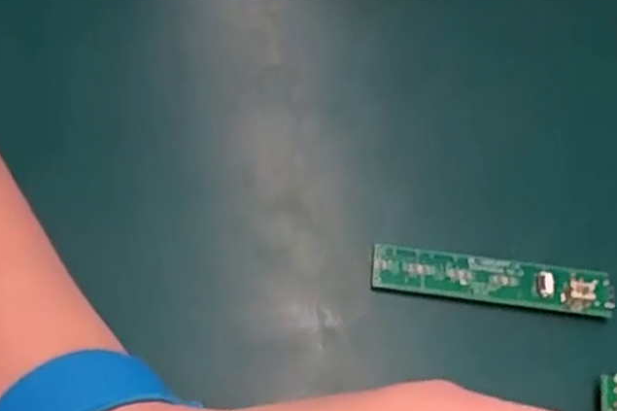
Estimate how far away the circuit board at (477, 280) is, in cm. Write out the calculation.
Opposite edges: (371, 265), (614, 297)
Actual size ≈ 8.6 cm
Apparent size = sqrt((614 - 371)^2 + (297 - 265)^2) = 245 px
Focal length ≈ 770 px
Depth = focal length * actual size / apparent size = 770 * 8.6 / 245 = 27.0 cm
